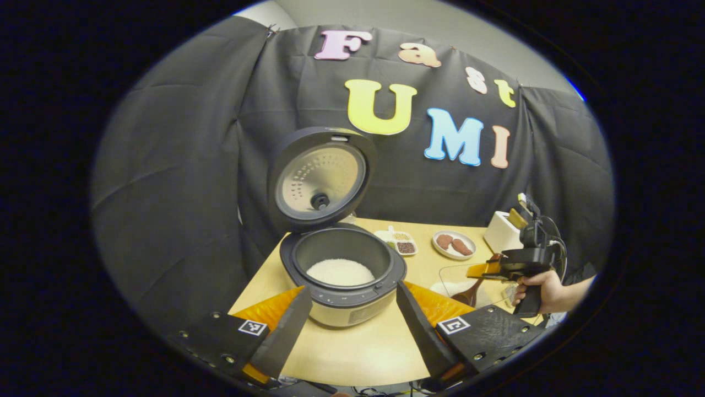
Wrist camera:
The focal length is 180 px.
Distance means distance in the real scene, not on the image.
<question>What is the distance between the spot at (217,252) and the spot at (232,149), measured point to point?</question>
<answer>Approximately 57.2 centimetres</answer>
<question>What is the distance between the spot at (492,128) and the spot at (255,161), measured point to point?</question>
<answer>Approximately 135.6 centimetres</answer>
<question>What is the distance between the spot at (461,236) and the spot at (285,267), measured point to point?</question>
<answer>Approximately 79.5 centimetres</answer>
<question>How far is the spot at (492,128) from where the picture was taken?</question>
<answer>Approximately 71.9 centimetres</answer>
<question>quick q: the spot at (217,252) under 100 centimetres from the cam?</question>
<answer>Yes</answer>
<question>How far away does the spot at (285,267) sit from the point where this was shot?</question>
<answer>Approximately 31.6 centimetres</answer>
